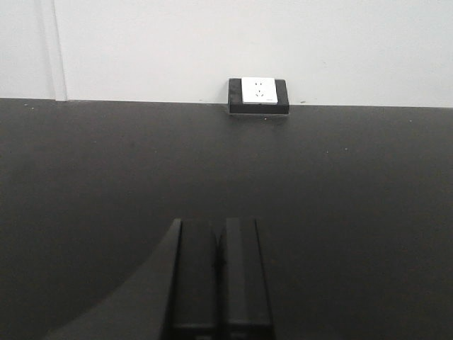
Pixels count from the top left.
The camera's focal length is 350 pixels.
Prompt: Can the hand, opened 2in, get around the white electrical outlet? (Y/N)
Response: N

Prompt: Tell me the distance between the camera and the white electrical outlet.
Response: ~33.8in

